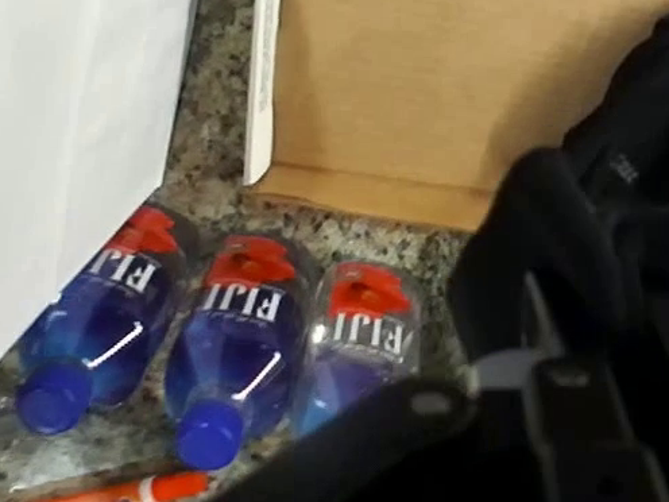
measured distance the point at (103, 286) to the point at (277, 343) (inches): 4
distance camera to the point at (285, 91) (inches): 23
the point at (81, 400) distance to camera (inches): 19
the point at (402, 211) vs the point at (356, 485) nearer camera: point at (356, 485)
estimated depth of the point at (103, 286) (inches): 20
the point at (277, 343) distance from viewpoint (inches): 20
